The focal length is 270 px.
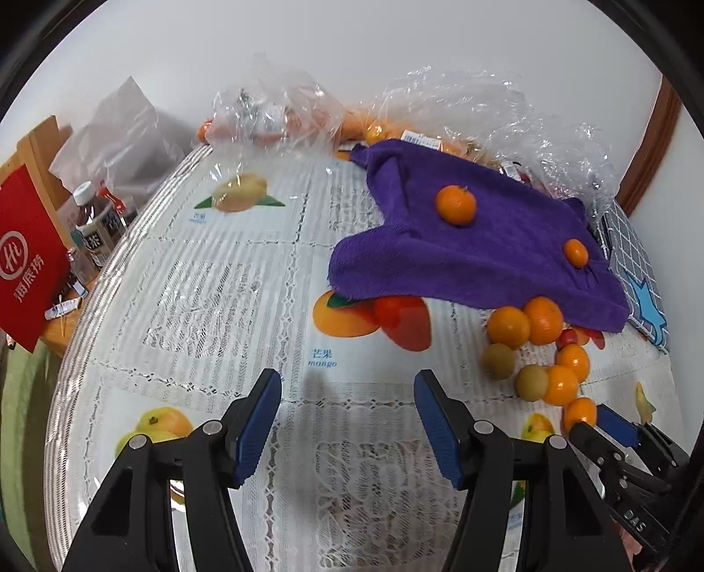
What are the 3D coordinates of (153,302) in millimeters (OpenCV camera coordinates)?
(-142, -1, 160)

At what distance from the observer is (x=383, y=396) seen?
152mm

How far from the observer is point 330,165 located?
293mm

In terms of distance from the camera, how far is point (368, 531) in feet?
0.34

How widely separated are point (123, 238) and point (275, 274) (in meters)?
0.17

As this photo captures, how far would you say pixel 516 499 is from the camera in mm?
114

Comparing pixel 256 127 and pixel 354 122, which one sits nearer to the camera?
pixel 256 127

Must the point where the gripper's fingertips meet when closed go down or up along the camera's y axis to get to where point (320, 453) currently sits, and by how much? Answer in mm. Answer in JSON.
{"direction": "down", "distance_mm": 44}

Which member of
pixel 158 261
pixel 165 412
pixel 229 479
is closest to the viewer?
pixel 229 479

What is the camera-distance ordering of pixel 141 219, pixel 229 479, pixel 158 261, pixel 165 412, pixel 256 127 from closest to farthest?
1. pixel 229 479
2. pixel 165 412
3. pixel 158 261
4. pixel 141 219
5. pixel 256 127

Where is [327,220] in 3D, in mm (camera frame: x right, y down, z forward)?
(-19, -74, 231)

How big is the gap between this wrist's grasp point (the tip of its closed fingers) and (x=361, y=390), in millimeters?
27

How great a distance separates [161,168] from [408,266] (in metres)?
0.44

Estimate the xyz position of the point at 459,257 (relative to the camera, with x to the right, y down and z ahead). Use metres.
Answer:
(0.078, -0.034, 0.178)

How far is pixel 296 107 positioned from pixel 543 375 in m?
0.37

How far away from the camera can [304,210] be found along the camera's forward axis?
0.771 ft

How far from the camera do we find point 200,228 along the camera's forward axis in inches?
8.11

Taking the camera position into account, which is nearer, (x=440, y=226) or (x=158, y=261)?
(x=158, y=261)

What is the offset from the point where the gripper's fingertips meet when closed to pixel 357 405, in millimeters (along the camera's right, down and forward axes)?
(6, 23, 16)

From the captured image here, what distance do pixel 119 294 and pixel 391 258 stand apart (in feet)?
0.70

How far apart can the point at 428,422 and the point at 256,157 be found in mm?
301

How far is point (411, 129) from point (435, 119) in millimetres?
53

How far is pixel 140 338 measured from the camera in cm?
14.3

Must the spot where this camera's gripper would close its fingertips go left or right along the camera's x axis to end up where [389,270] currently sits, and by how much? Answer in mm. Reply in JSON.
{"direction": "right", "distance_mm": 28}

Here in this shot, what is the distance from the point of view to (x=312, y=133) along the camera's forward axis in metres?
0.28

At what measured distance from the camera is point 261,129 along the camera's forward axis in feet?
0.83

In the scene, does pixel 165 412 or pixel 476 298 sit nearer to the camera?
pixel 165 412
